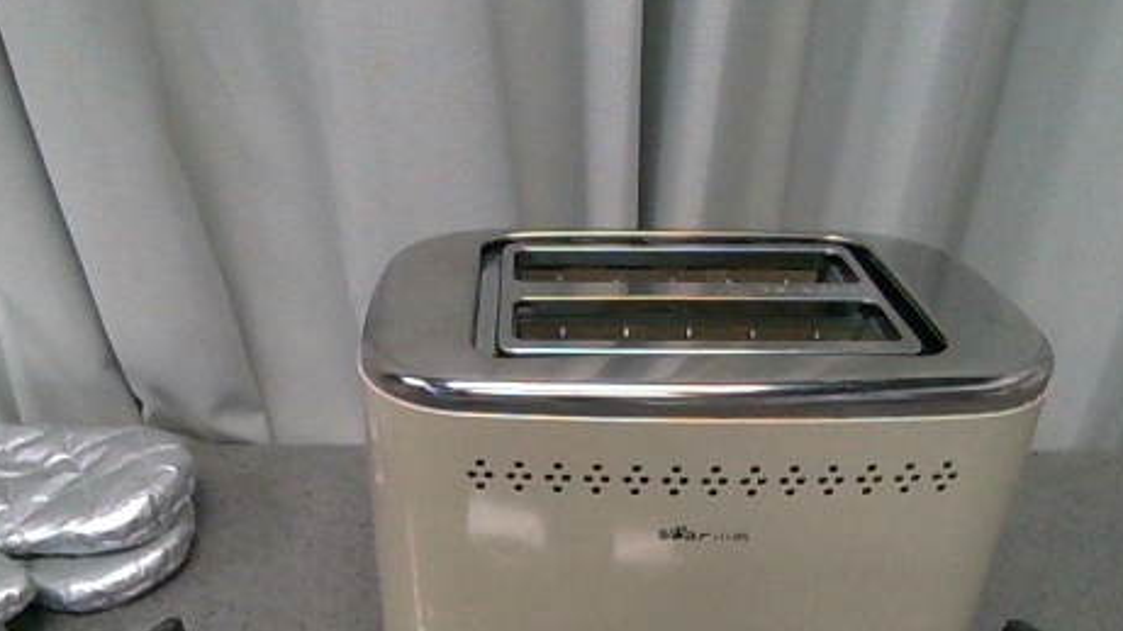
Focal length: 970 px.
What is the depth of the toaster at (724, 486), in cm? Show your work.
Real span ≈ 23.1 cm
Edges: (371, 486), (1014, 486)
Span in pixels = 1014 - 371 = 643 px
Distance = focal length * real span / span in pixels = 970 * 23.1 / 643 = 34.8 cm
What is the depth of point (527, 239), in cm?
42.3
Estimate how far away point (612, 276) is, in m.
0.415
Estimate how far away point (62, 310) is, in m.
0.562
